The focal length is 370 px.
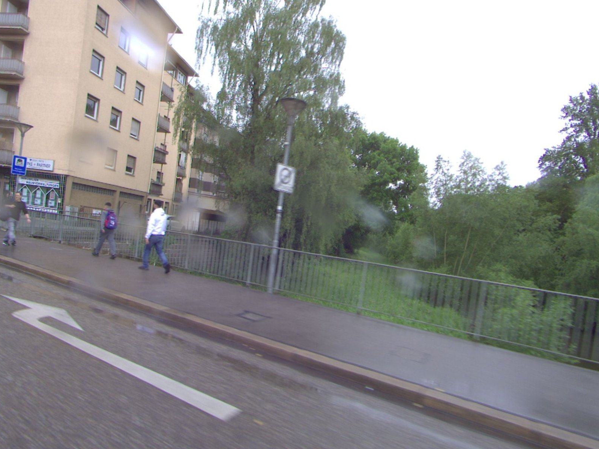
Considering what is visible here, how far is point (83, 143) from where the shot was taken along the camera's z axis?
24.2 meters

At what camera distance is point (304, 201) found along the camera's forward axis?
24754 millimetres

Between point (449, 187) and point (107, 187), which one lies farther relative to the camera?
point (449, 187)

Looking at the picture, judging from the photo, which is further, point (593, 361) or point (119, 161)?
point (119, 161)

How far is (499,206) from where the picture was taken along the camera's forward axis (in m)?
38.7

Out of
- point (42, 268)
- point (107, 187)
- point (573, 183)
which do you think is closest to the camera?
point (42, 268)

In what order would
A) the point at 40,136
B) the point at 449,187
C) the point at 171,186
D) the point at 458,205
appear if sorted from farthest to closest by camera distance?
the point at 171,186
the point at 458,205
the point at 449,187
the point at 40,136

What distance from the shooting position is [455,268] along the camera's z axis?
35610 millimetres

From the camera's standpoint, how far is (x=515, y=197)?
32.5 metres

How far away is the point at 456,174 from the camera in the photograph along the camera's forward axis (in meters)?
38.8

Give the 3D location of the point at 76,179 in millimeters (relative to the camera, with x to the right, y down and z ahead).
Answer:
(-14780, -2852, 23729)

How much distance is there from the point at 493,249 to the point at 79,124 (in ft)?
114

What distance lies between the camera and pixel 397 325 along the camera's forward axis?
1929 cm

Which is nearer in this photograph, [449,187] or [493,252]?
[449,187]

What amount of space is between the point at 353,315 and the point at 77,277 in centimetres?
1552

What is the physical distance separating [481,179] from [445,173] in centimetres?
430

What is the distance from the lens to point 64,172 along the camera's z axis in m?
23.0

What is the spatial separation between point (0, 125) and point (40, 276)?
76.5ft

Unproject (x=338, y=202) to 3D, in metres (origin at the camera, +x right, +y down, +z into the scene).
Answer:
(2.24, -1.18, 21.35)

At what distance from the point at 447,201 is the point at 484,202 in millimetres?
2974

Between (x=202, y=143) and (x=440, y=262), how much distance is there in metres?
23.4

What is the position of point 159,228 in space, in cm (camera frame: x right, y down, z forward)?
(-351, 11, 909)

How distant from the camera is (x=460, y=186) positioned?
36.7 metres
